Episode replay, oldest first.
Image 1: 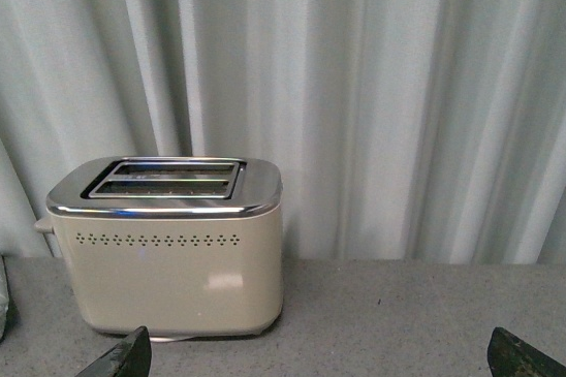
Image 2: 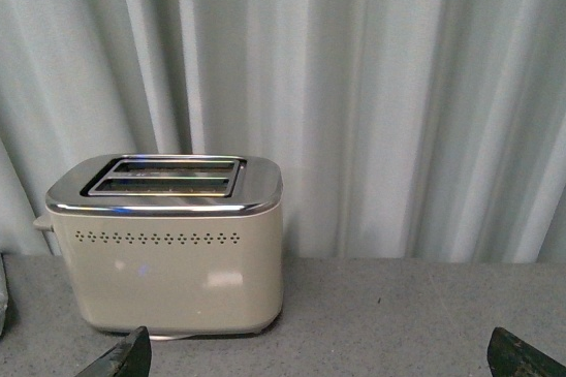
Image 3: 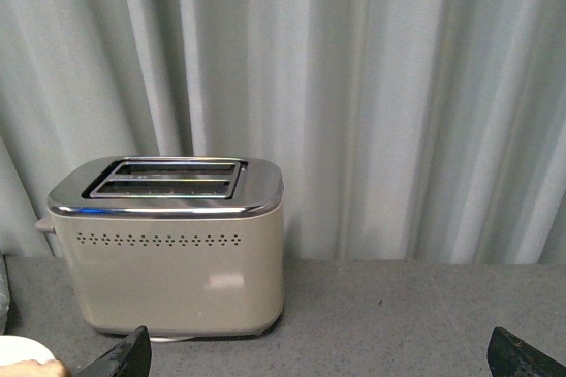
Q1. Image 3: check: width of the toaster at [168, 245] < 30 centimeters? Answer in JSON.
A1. {"result": true}

